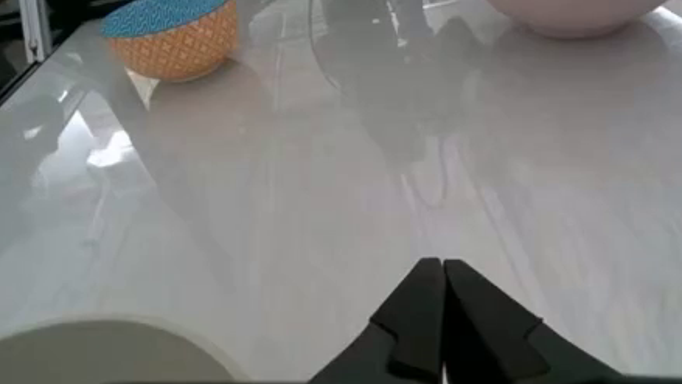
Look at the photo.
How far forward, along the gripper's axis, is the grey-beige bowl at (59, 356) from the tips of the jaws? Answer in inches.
1.8 in

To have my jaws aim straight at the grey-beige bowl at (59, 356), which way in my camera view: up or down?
down

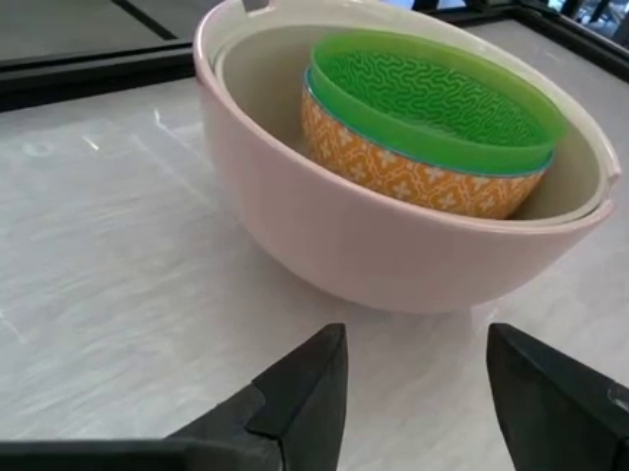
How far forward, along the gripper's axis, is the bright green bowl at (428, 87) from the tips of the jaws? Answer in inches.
7.4 in

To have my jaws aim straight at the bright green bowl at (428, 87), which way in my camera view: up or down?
up

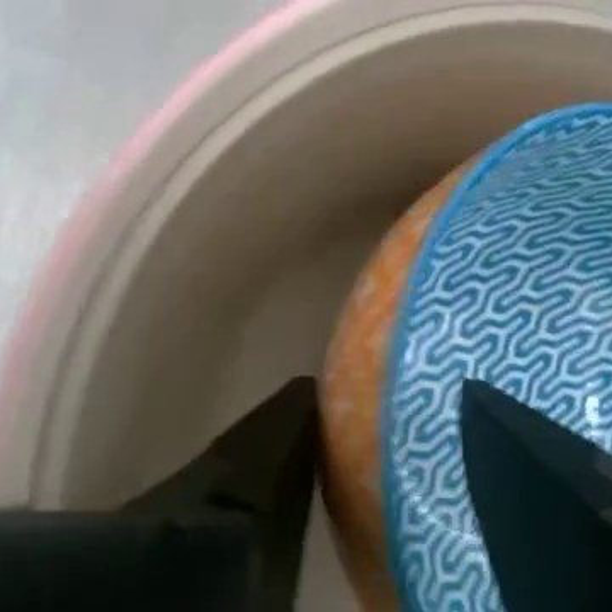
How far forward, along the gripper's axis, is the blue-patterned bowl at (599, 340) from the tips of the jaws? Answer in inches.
0.8 in

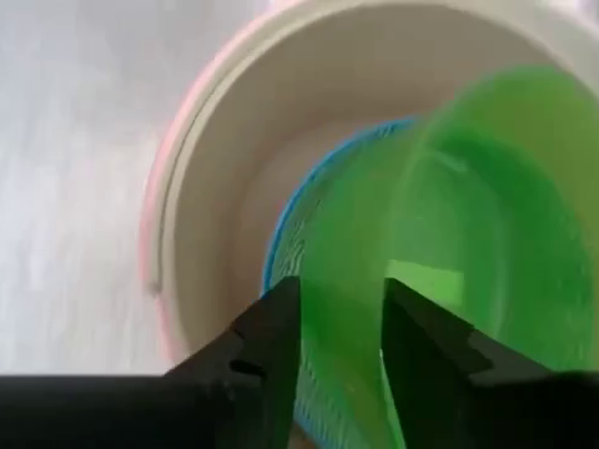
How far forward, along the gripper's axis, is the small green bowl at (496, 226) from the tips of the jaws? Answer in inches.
1.6 in

